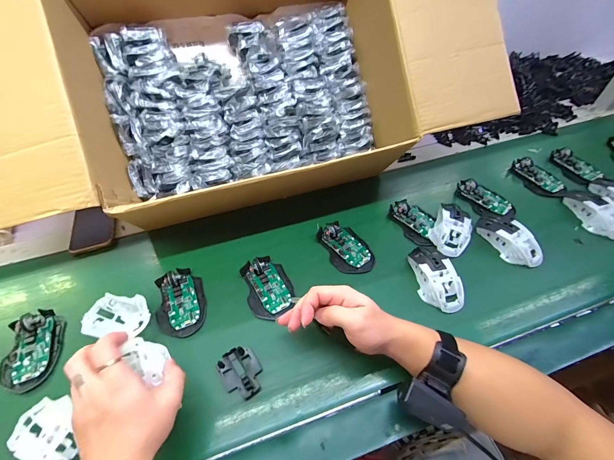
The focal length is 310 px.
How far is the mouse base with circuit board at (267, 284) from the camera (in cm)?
49.4
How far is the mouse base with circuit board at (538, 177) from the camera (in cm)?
65.5
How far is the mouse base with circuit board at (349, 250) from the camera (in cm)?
54.8
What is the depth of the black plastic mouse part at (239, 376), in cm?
42.0
